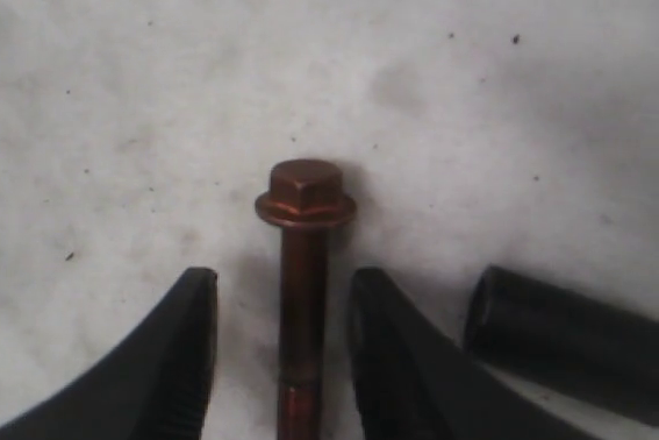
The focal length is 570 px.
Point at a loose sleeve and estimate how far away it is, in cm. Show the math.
Location: (566, 345)
Opposite edges: (554, 390), (587, 297)
Apparent size = √((587 - 554)² + (390 - 297)²) = 99 px
Actual size ≈ 1.8 cm
Depth = focal length × actual size / apparent size = 570 × 1.8 / 99 = 10.4 cm
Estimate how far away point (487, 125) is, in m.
0.11
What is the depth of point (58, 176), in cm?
14.0
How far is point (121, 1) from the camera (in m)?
0.13
